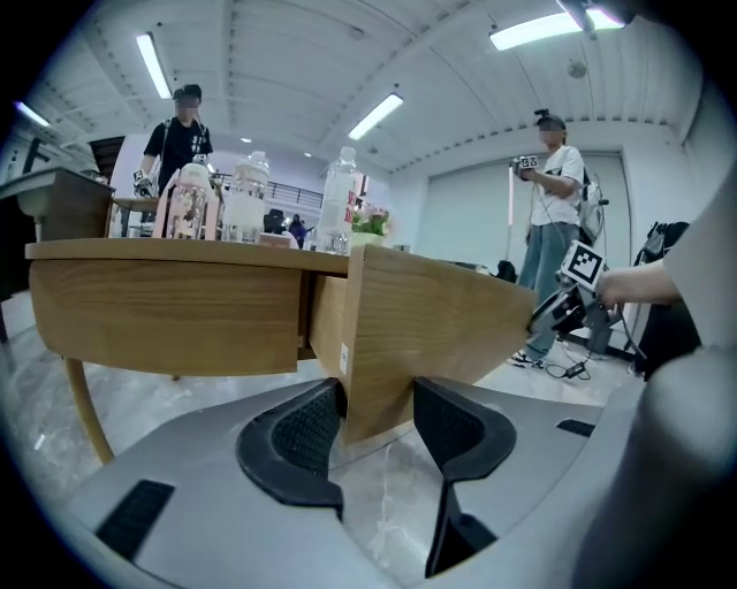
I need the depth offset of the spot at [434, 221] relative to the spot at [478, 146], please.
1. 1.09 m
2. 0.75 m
1. 1.09 m
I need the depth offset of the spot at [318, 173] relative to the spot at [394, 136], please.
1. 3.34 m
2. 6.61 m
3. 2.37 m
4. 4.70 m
4. 4.70 m
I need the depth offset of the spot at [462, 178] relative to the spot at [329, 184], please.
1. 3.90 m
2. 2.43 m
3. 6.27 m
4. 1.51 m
2. 2.43 m
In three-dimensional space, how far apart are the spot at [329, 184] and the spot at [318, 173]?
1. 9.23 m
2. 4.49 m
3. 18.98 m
1. 9.23 m
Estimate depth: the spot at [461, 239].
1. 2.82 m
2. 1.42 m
1. 2.82 m
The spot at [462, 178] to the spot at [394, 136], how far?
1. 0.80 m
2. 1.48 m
2. 1.48 m
